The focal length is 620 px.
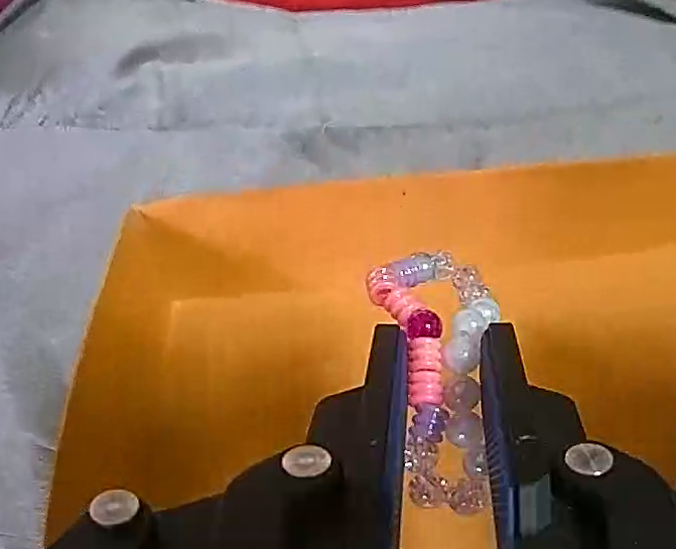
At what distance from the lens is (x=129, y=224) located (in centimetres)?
25.0

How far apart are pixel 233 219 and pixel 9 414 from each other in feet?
0.476

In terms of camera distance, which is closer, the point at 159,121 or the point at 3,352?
the point at 3,352

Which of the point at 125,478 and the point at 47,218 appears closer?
the point at 125,478

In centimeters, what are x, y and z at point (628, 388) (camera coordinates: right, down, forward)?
(11.9, 5.1, 23.6)

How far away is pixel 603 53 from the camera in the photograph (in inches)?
17.54

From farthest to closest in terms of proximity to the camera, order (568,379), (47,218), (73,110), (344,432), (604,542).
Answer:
(73,110) → (47,218) → (568,379) → (344,432) → (604,542)

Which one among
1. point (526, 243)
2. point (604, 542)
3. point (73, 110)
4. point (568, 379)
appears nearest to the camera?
point (604, 542)

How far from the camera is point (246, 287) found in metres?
0.291

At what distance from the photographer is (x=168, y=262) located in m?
0.274

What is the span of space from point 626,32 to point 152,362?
0.473 m

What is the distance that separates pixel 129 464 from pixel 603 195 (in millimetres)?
230

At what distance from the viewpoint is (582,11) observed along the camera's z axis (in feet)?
1.701

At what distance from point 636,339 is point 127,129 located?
34.4cm

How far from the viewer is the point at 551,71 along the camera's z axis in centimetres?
42.6

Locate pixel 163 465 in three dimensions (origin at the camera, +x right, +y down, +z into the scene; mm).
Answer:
(-72, 78, 237)

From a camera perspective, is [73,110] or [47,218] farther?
[73,110]

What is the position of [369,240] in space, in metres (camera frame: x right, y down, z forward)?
(0.014, -0.015, 0.272)

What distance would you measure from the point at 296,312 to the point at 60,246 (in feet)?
0.503

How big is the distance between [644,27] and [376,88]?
0.279 meters

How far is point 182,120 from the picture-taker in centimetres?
41.1

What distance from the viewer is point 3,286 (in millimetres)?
316

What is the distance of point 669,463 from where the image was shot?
207 mm
